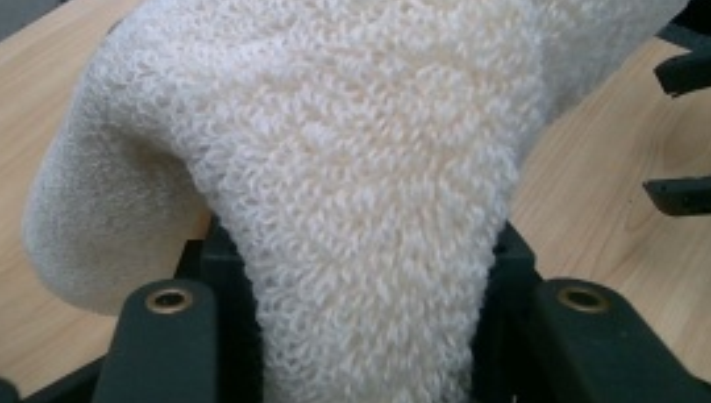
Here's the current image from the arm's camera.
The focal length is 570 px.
### Say which is nearer to the lens: point [40, 356] or point [283, 72].
Point [283, 72] is closest.

### Give a pixel on the towel, and its distance along the optical axis in centimetres.
[385, 125], 7.7 centimetres

